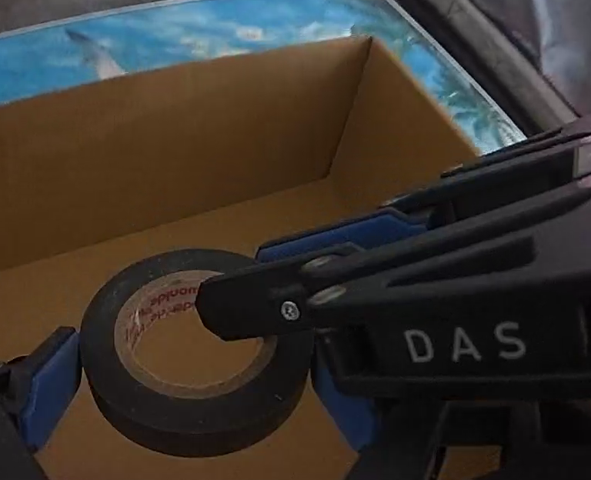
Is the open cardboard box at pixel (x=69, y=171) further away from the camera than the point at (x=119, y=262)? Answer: no
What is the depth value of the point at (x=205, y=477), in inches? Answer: Somewhere near 10.0 in.
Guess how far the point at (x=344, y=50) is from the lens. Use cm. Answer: Somewhere near 28.7 cm.
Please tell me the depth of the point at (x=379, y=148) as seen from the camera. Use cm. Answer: Roughly 31.8 cm.
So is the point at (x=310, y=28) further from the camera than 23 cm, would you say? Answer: yes
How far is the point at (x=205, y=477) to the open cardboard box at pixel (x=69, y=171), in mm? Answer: Roughly 160 mm in a straight line.
